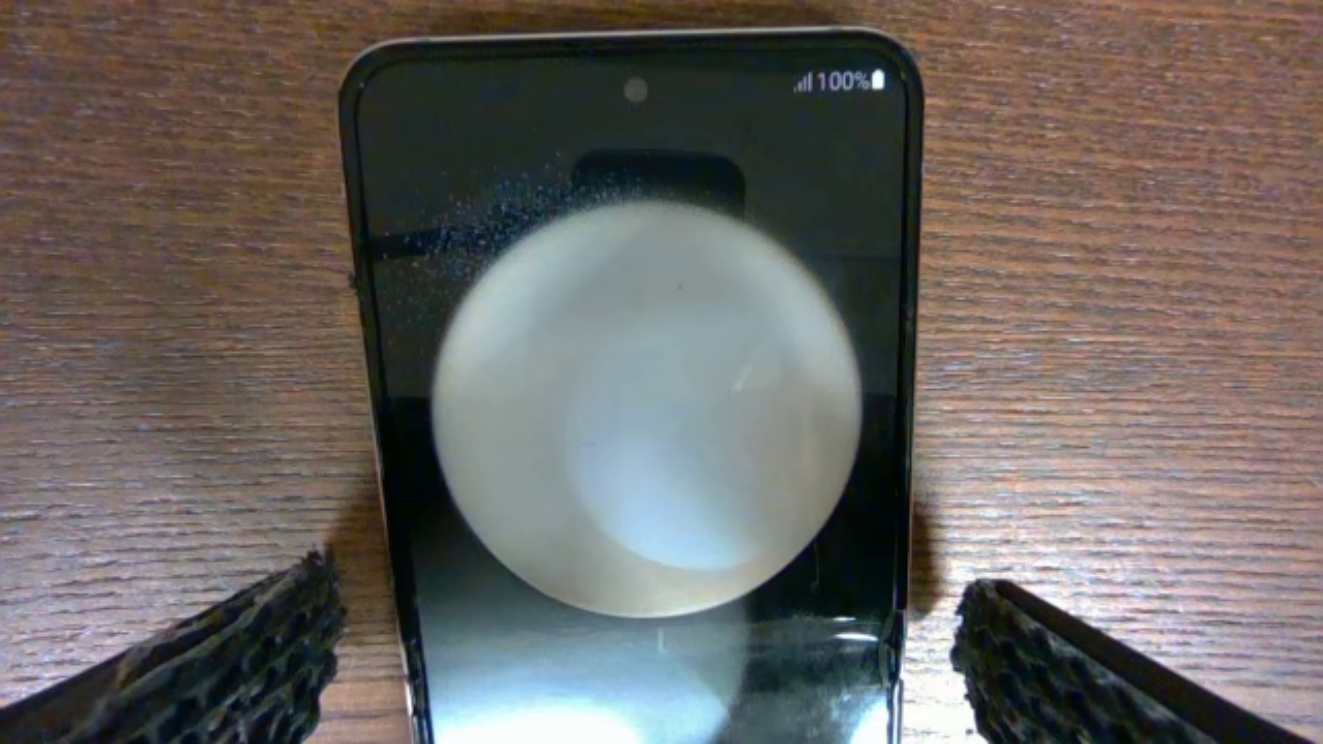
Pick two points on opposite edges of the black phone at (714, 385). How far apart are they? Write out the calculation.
Real size ≈ 7.1 cm
Opposite edges: (371, 385), (912, 385)
Size in pixels = 912 - 371 = 541 px
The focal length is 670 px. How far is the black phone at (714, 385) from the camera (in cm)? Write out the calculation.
Depth = focal length · real size / size in pixels = 670 · 7.1 / 541 = 8.8 cm
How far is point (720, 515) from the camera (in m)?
0.092
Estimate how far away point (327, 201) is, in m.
0.089
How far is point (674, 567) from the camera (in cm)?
9.3
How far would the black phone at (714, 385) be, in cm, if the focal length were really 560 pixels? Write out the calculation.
Depth = focal length · real size / size in pixels = 560 · 7.1 / 541 = 7.3 cm
